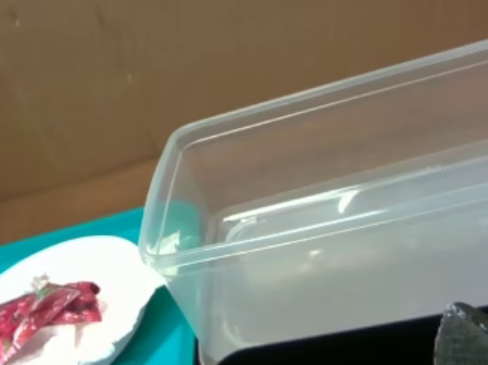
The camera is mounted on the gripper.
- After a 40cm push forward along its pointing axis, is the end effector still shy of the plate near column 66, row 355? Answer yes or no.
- no
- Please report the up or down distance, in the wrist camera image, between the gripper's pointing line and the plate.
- down: 21.7cm
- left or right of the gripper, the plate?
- left
